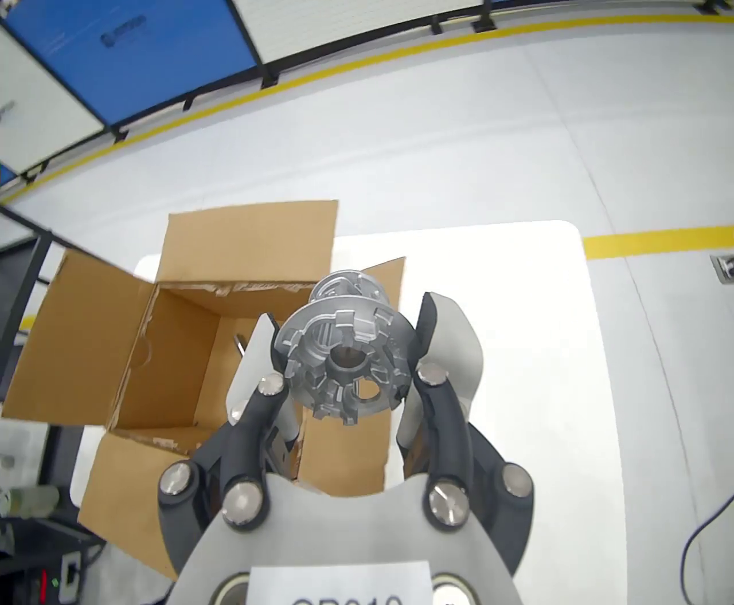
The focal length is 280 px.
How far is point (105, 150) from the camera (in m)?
2.256
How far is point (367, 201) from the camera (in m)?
1.378
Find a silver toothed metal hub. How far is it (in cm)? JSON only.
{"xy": [342, 377], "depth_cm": 11.8}
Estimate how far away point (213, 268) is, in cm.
40.9
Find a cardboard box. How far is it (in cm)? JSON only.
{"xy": [136, 358], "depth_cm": 41.0}
